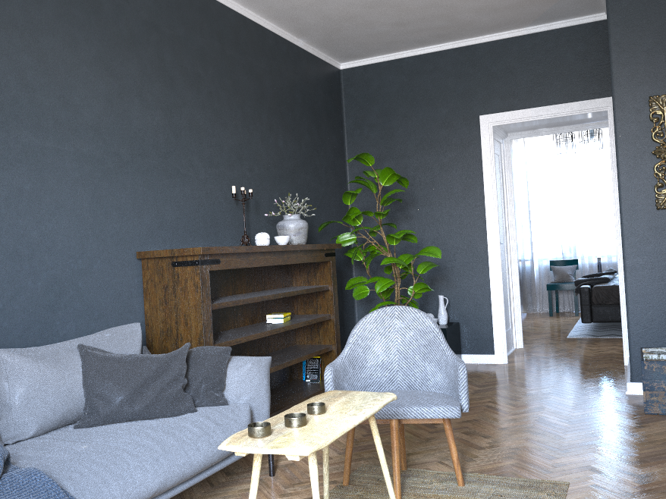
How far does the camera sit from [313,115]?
6.15 metres

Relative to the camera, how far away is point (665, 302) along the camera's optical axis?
4620 millimetres

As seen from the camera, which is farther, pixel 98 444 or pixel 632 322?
pixel 632 322

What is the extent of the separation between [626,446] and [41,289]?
3.06 m

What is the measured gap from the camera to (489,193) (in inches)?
243

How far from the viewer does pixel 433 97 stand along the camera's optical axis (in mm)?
6411

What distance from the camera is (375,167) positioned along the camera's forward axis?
262 inches

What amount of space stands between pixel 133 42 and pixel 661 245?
3673 millimetres

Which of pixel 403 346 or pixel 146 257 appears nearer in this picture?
pixel 403 346

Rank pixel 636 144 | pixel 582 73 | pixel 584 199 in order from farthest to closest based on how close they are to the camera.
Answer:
pixel 584 199, pixel 582 73, pixel 636 144

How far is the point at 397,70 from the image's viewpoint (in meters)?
6.55

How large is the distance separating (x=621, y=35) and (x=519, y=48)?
146 centimetres

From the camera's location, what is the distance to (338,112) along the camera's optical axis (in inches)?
263

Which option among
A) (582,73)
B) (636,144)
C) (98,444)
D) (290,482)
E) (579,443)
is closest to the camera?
(98,444)

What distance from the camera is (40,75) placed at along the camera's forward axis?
3.28 m

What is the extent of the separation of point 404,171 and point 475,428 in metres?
3.09

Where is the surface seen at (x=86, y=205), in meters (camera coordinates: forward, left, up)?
(3.50, 1.30, 0.23)

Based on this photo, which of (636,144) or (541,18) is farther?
(541,18)

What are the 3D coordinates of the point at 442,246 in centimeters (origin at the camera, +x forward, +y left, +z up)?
(640, -104, 3)

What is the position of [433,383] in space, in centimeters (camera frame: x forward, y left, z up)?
(323, -48, -64)

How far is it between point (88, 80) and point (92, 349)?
150 centimetres

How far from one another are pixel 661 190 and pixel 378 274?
2.79 meters

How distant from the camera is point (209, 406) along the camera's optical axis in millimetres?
3091
